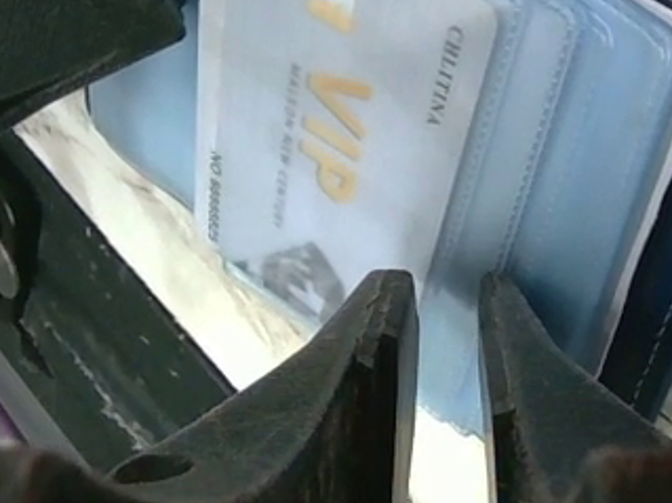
In terms of distance to the camera, which is greater: the spot at pixel 55,375 or the spot at pixel 428,32?
The spot at pixel 55,375
what's the real distance the spot at pixel 302,466 to the spot at pixel 11,293
27.7 cm
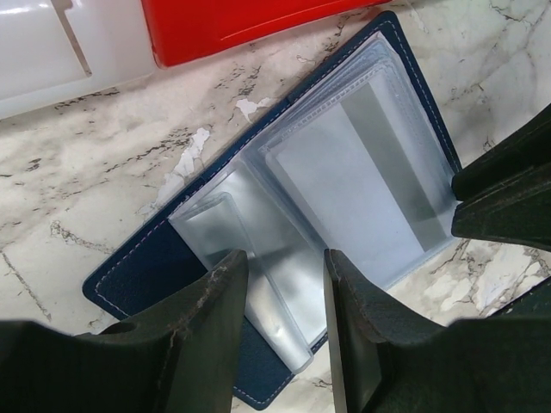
In terms of distance to the camera, which is greater: the spot at pixel 120,293 or the spot at pixel 50,107?
The spot at pixel 120,293
what's the real distance the spot at pixel 120,293 to the spot at pixel 294,205
7.4 cm
